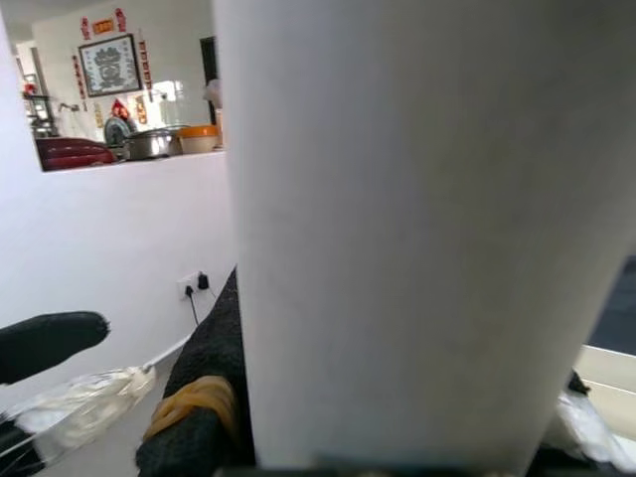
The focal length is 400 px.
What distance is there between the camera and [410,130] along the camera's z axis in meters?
0.04

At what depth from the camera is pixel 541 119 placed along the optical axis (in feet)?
0.14

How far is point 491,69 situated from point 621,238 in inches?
1.03

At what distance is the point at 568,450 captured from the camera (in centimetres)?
7.0

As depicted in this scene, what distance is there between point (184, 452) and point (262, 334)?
0.03 metres

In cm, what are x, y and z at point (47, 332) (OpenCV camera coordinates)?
(-13.6, 4.8, 20.2)

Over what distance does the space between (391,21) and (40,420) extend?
0.501 ft

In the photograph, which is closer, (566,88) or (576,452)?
(566,88)

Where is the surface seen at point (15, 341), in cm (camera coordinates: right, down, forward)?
(-14.8, 5.1, 19.7)

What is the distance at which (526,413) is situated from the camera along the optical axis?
0.200 ft

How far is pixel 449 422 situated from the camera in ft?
0.19

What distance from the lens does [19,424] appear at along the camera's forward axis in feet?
0.43

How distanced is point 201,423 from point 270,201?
43mm

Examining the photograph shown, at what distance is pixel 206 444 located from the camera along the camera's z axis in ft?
0.22

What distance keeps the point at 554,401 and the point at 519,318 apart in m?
0.02

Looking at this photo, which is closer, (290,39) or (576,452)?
(290,39)

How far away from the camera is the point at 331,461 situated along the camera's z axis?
6.3 centimetres

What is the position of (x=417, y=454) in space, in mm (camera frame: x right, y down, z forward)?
(15, 33, 61)

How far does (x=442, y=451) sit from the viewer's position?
61 mm
